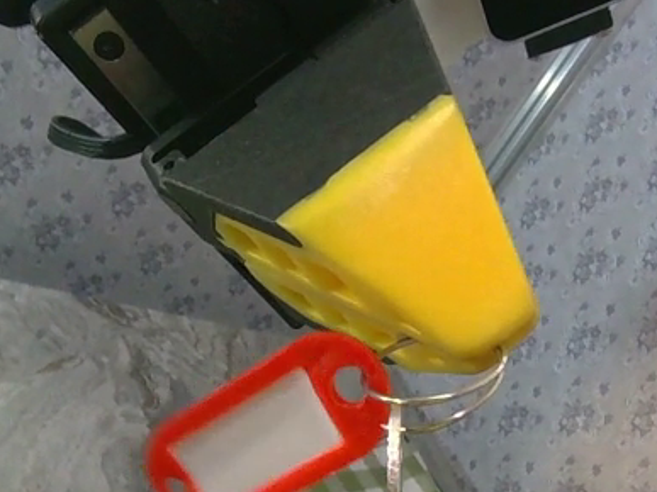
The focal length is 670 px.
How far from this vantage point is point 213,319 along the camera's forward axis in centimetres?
88.7

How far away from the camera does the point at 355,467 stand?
0.694 m

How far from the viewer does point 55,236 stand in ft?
2.442

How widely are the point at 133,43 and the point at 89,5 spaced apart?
0.034 ft

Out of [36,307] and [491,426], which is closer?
[36,307]

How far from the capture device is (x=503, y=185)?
2.915 feet

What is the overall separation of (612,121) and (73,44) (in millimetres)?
754

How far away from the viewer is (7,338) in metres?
0.616

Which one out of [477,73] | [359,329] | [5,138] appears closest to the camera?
[359,329]

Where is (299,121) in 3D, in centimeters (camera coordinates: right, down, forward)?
(-0.5, -2.2, 12.2)

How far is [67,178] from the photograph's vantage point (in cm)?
71.2

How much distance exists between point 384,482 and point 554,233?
1.192ft

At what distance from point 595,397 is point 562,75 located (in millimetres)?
401

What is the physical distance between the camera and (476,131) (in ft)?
2.816

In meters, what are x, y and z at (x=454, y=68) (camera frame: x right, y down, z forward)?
(0.150, -0.209, 0.796)

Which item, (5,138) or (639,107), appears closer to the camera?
(5,138)

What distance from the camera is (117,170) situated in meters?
0.726

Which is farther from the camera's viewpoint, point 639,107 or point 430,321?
point 639,107

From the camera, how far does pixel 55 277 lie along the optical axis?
30.34 inches

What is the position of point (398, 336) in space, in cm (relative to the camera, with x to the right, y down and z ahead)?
(1.2, 1.6, 11.6)

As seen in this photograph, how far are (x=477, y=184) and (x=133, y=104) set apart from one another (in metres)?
0.081

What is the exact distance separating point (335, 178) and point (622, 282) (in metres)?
0.684

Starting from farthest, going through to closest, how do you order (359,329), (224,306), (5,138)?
(224,306) > (5,138) > (359,329)
